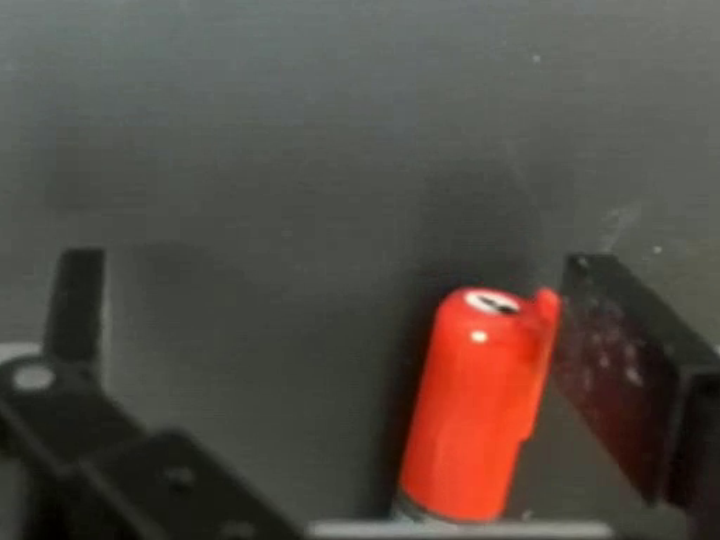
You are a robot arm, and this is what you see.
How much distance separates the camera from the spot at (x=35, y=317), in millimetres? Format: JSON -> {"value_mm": 173}
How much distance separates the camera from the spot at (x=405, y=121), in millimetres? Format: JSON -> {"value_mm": 173}
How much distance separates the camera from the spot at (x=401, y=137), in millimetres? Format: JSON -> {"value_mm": 174}
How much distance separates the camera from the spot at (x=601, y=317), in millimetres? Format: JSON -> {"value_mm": 159}
